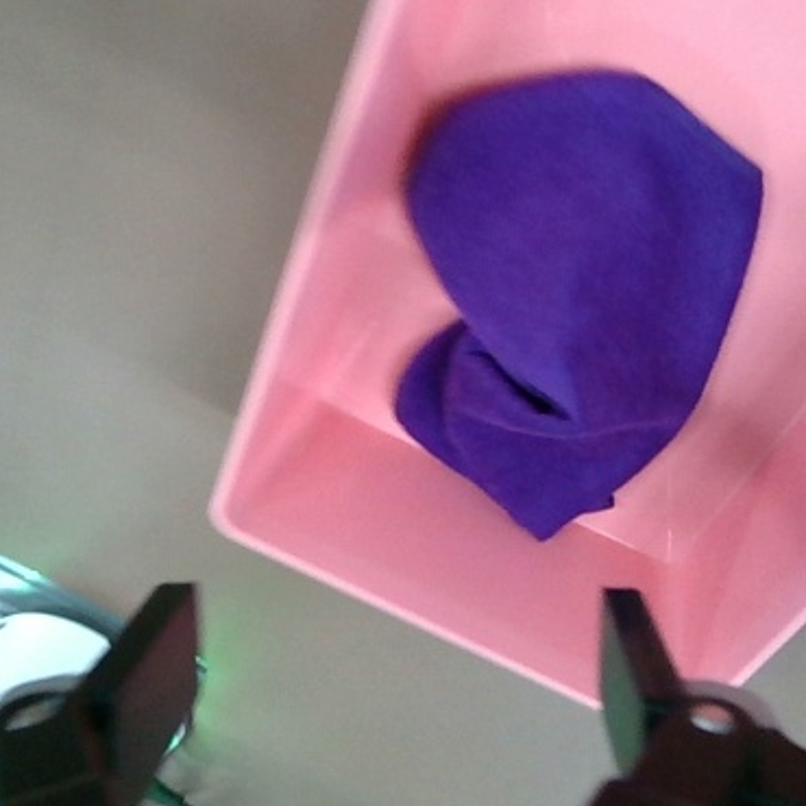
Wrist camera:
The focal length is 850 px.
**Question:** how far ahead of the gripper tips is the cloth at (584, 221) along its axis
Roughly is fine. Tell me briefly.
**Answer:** 0.20 m ahead.

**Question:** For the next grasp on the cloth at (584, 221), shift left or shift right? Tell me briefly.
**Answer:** Easy: right.

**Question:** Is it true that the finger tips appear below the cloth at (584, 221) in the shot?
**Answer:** Yes.

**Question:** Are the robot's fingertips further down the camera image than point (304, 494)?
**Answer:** Yes.

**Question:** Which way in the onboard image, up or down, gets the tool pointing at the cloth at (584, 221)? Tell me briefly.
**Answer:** Shift up.

